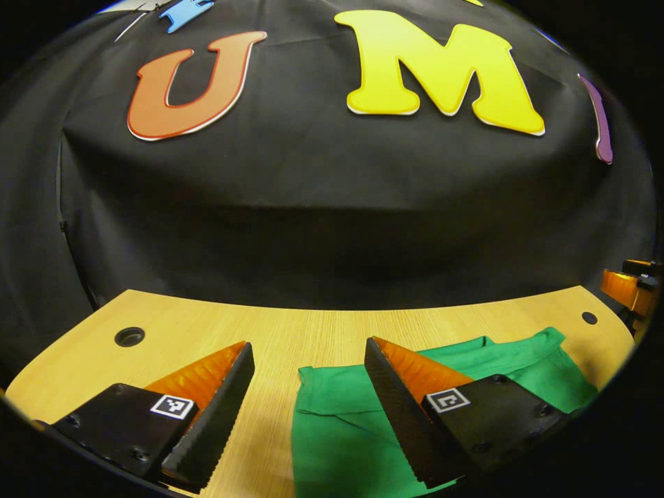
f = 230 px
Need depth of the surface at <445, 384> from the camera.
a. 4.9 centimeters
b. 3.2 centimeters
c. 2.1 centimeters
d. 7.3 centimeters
d. 7.3 centimeters
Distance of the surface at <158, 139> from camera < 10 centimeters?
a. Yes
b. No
b. No
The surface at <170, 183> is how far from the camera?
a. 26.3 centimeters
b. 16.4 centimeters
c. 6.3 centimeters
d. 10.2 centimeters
a. 26.3 centimeters
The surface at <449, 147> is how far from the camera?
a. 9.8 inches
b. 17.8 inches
a. 9.8 inches
